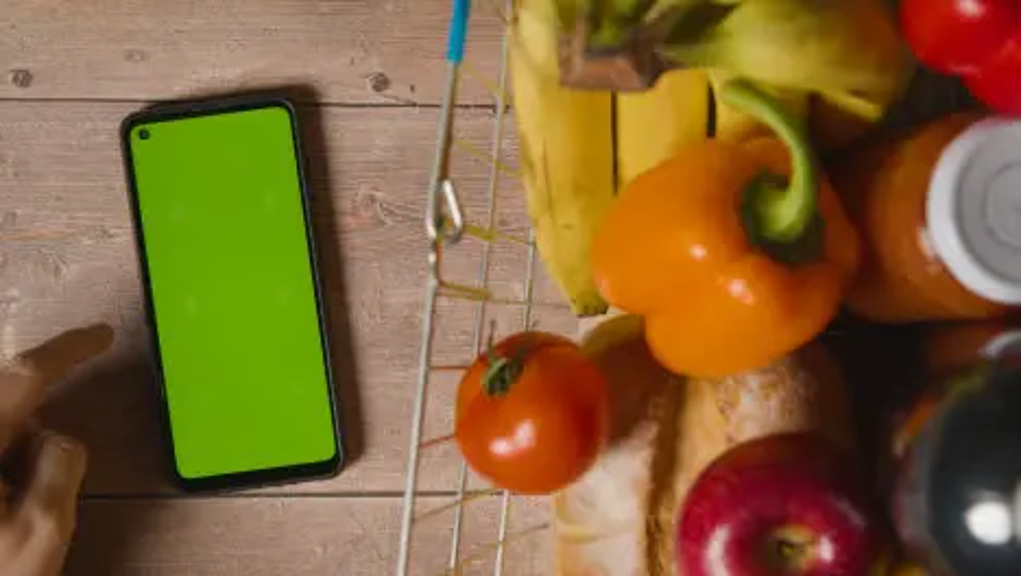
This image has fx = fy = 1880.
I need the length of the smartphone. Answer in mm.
170 millimeters

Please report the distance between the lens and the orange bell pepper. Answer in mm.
608 millimeters

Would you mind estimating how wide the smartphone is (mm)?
77 millimeters

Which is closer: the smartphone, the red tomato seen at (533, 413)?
the red tomato

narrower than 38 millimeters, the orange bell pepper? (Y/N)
N

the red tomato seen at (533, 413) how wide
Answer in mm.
56 millimeters

